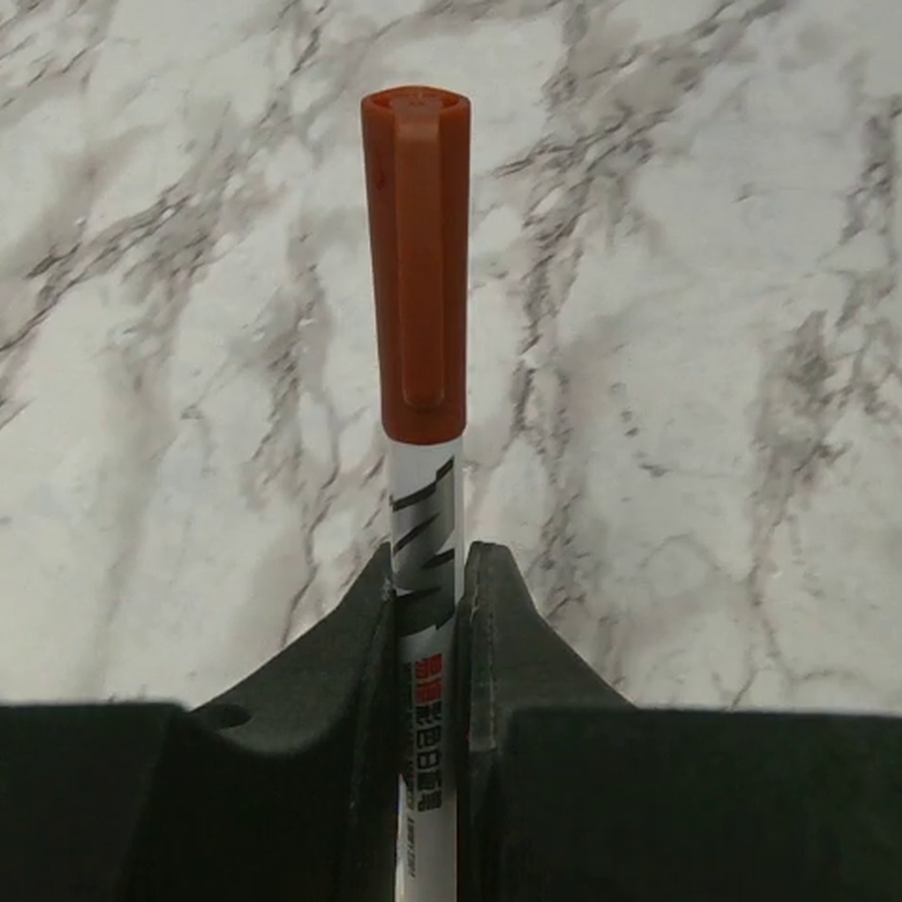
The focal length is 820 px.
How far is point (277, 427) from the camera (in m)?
0.31
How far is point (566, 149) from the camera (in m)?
0.37
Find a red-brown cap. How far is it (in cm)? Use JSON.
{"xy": [418, 117], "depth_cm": 8.8}
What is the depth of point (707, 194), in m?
0.37
